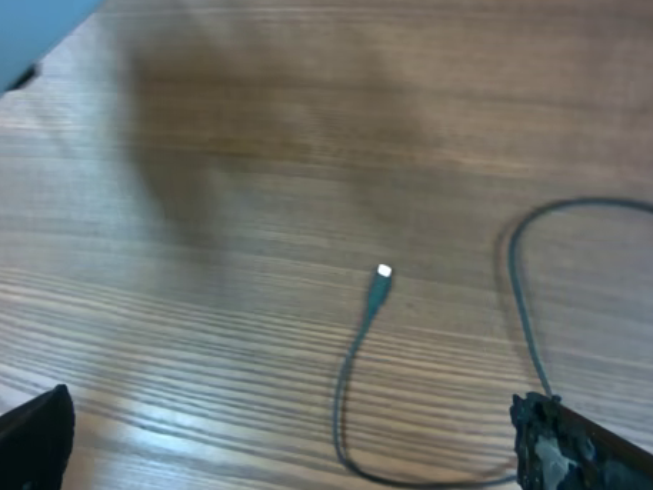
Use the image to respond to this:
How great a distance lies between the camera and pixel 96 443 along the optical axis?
1.293 feet

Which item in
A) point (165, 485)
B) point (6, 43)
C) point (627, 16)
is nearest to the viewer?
point (6, 43)

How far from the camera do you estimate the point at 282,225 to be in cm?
36.2

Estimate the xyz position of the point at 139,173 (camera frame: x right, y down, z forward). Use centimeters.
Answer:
(-15.5, -5.9, 37.4)

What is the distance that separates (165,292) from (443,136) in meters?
0.251

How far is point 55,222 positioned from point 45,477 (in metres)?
0.361

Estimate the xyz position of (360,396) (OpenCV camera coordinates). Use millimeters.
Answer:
(26, 118, 363)

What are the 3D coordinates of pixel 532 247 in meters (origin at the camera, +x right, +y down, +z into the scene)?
(0.146, 0.002, 0.341)

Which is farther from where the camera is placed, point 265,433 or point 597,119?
point 265,433

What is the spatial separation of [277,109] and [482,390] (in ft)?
0.861

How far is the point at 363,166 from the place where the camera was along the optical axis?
351 mm

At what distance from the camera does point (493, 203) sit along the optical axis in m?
0.342

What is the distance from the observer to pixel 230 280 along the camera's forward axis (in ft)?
1.212

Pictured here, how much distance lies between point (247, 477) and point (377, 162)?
0.907 ft

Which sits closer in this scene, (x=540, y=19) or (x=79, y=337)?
(x=540, y=19)

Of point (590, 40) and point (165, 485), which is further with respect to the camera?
point (165, 485)

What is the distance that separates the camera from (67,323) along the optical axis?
0.390 metres

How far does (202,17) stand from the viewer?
360 millimetres

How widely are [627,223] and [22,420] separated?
36.9 cm

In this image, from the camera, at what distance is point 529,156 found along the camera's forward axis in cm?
33.7

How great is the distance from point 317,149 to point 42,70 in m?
0.250

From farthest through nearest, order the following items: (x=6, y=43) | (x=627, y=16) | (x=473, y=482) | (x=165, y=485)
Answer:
1. (x=165, y=485)
2. (x=473, y=482)
3. (x=627, y=16)
4. (x=6, y=43)

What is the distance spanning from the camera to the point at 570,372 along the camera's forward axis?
34.3cm
